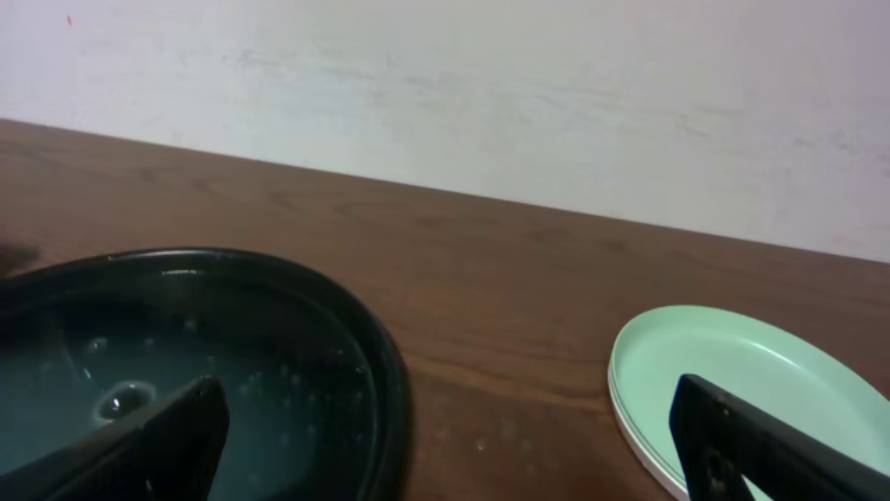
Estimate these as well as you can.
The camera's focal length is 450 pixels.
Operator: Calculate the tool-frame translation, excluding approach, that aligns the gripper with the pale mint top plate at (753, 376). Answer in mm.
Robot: 232 millimetres right / 155 millimetres down
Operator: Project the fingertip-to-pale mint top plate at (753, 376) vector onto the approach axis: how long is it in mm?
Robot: 195 millimetres
